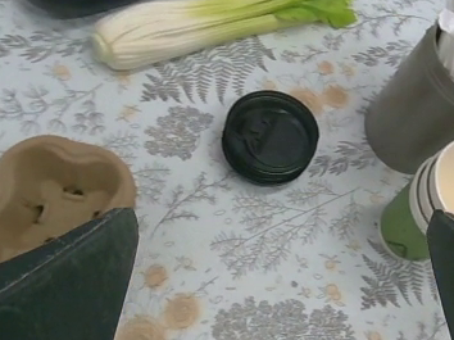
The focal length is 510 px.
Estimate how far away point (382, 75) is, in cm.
59.8
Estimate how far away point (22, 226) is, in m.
0.400
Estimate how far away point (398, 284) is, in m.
0.501
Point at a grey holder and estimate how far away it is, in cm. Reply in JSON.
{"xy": [418, 113], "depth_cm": 46.9}
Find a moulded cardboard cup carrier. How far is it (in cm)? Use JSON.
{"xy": [54, 195], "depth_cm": 42.2}
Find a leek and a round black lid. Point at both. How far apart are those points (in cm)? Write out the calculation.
Leek: at (221, 17), depth ≈ 53.6 cm
Round black lid: at (271, 136), depth ≈ 49.6 cm
Offset in the image plane ≈ 14.0 cm
Depth offset = 53.6 − 49.6 = 4.0 cm
Total distance = √(offset in the image plane² + depth offset²) = √(14.0² + 4.0²) = 14.6 cm
